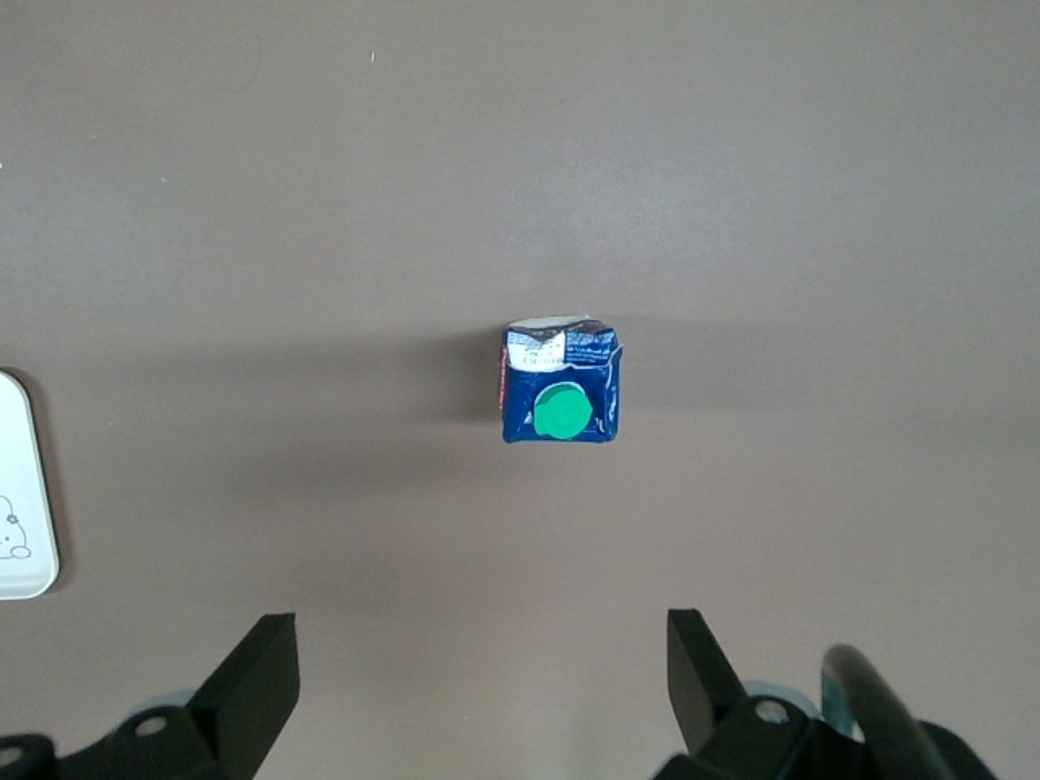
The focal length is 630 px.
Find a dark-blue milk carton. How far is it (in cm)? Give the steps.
Position in the image: (561, 361)
Edge pixels: (501, 380), (618, 380)
Span in pixels = 618 - 501 = 117 px
Actual span ≈ 7.0 cm
Depth = focal length × actual span / span in pixels = 630 × 7.0 / 117 = 37.7 cm
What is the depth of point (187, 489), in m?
0.582
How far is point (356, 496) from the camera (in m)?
0.586
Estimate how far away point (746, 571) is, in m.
0.604
